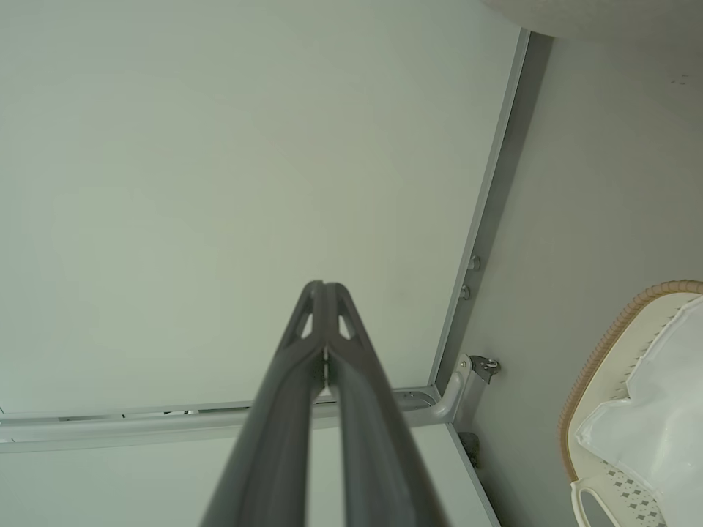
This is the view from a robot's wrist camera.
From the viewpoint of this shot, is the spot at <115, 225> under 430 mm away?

No

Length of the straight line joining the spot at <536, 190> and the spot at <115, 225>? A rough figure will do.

Taking depth into account, the spot at <536, 190> and the spot at <115, 225> are 831 mm apart.

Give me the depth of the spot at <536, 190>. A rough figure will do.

In this image, the depth of the spot at <536, 190> is roughly 759 mm.

